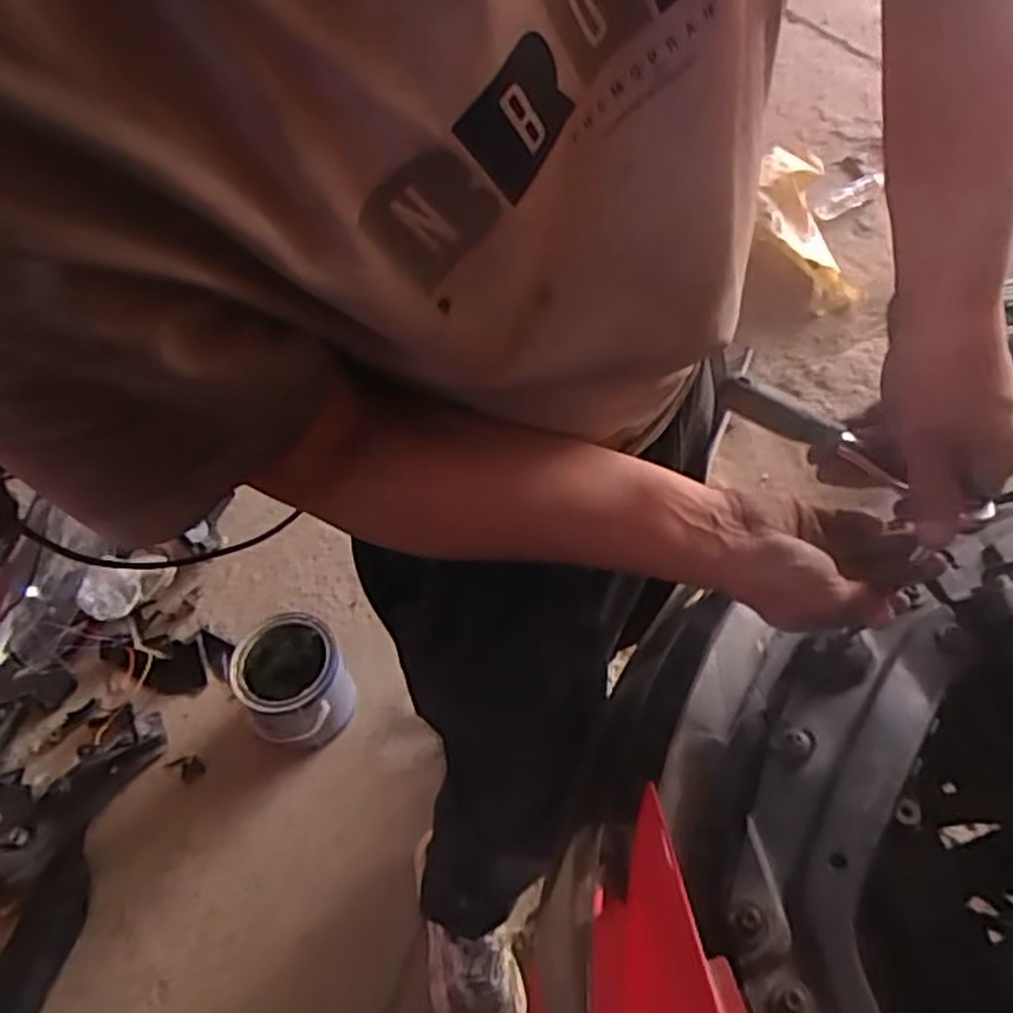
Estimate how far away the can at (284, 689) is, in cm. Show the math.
Opposite edges: (297, 612), (297, 749)
Actual size ≈ 21.2 cm
Apparent size = 749 - 612 = 137 px
Focal length ≈ 790 px
Depth = focal length · actual size / apparent size = 790 · 21.2 / 137 = 122.2 cm
